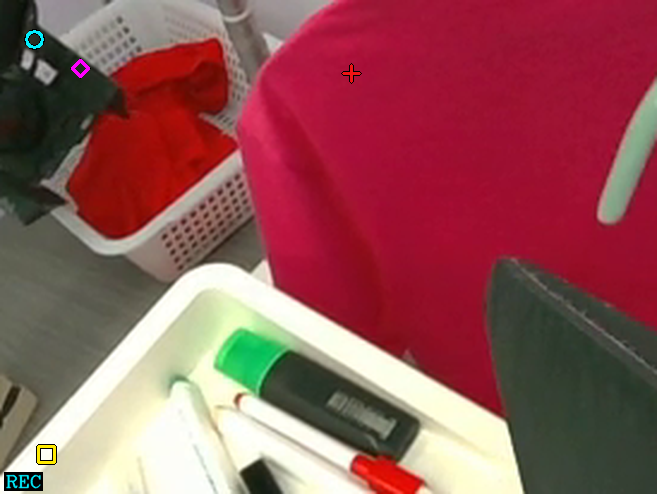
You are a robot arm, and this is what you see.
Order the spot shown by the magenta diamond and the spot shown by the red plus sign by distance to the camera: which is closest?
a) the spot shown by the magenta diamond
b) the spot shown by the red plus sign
b)
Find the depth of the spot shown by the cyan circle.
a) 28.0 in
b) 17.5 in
a)
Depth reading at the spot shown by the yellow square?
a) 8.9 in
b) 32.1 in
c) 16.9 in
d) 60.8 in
c)
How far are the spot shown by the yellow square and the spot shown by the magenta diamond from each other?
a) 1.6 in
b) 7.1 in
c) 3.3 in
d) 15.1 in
d)
